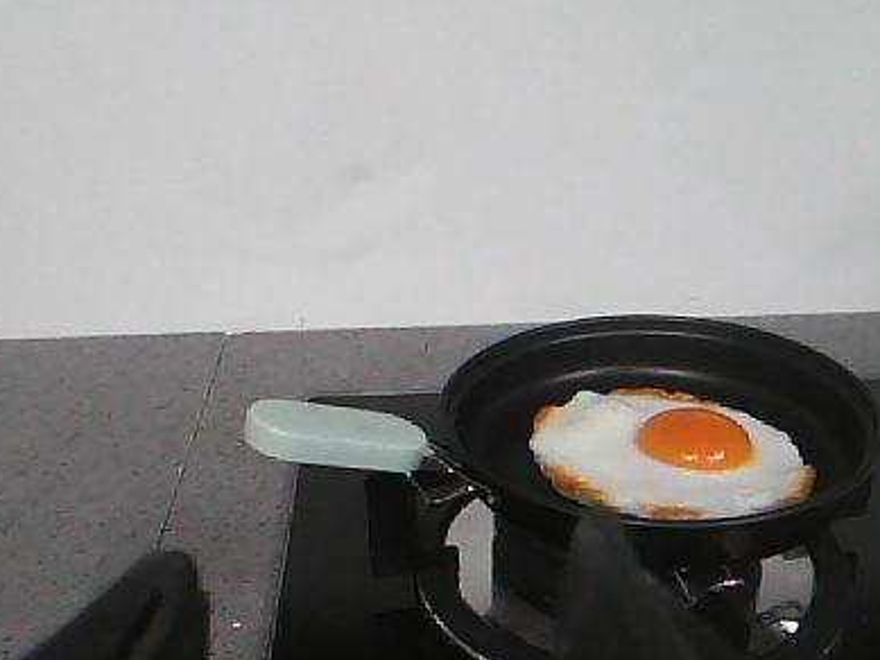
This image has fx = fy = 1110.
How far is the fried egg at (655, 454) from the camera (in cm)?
41.6
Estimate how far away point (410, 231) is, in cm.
69.6
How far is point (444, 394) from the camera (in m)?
0.446
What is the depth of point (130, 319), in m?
0.720
